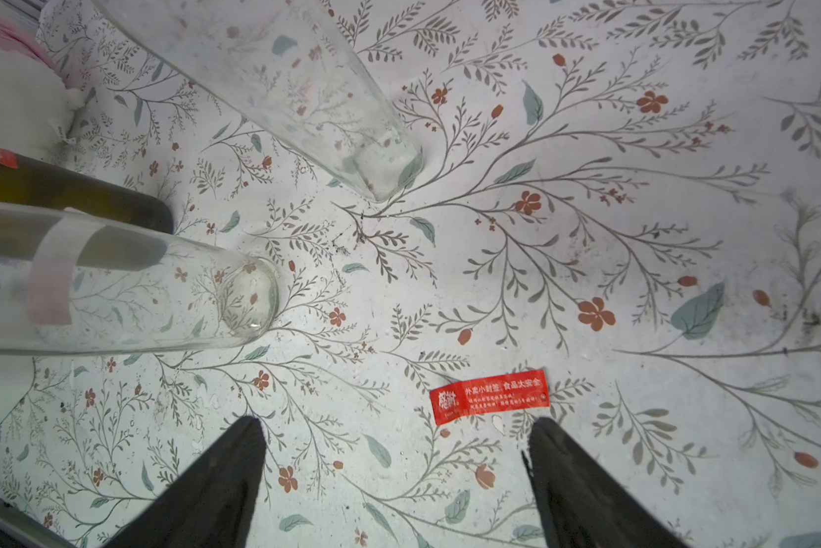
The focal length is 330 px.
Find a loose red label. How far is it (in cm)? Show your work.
Position in the image: (491, 395)
Opposite edges: (432, 407), (547, 386)
Apparent size = sqrt((547 - 432)**2 + (407 - 386)**2) = 117 px
Physical size ~ 7.3 cm
Depth = focal length * physical size / apparent size = 330 * 7.3 / 117 = 20.6 cm
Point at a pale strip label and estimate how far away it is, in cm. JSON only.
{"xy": [51, 276], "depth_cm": 16.5}
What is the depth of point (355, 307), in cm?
26.7
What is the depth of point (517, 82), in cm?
24.5
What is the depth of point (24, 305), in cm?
16.0
